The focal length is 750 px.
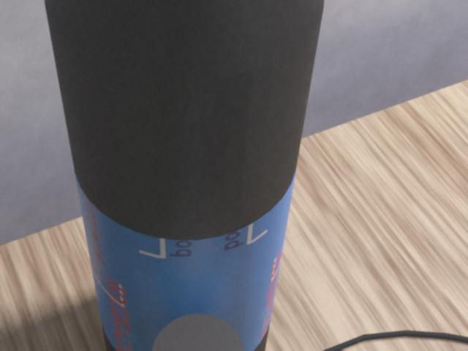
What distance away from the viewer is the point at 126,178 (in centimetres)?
24.8

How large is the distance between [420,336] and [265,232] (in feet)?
0.573

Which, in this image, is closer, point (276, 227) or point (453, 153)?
point (276, 227)

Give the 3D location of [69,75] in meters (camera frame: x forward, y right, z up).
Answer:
(0.230, -0.050, 0.030)

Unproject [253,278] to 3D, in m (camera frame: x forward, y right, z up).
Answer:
(0.308, 0.008, -0.042)

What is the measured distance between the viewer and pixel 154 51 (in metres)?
0.207

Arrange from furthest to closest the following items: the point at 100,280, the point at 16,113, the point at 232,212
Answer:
the point at 16,113 > the point at 100,280 > the point at 232,212

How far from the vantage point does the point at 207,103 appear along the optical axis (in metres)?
0.217

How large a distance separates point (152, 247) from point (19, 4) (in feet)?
0.685

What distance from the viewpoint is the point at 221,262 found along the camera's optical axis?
0.933 ft

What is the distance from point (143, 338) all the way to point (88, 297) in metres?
0.105

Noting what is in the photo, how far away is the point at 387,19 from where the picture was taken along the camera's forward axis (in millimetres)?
581

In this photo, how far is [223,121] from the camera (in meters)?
0.225

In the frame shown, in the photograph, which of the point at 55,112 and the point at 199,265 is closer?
the point at 199,265

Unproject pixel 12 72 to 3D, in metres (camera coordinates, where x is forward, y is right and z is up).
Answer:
(0.450, -0.132, 0.062)

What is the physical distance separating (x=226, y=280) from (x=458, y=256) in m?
0.215

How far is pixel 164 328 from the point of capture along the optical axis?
24.7cm

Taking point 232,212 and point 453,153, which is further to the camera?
point 453,153

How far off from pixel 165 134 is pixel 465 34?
48.5 cm

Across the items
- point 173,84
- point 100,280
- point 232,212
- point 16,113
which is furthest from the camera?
point 16,113

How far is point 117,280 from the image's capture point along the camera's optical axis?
306 millimetres

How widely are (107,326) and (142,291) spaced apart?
0.210ft

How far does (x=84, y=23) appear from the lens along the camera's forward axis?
212 mm
